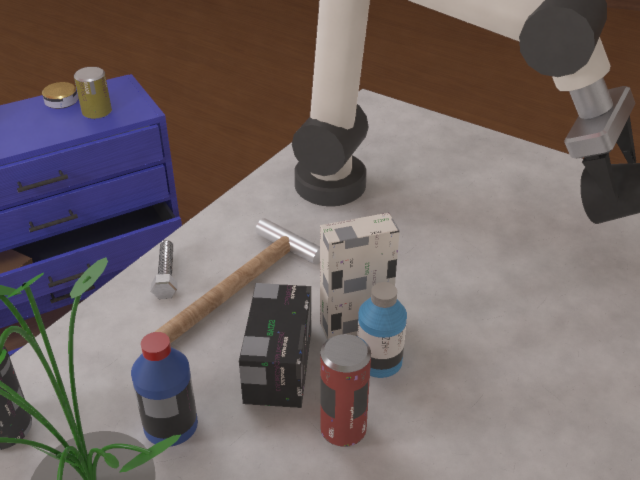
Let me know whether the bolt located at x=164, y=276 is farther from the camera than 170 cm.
no
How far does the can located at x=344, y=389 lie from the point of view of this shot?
81.7 cm
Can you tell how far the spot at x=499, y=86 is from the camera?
337.3 cm
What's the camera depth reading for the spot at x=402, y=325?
92.0 cm
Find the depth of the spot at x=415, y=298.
107.3 cm
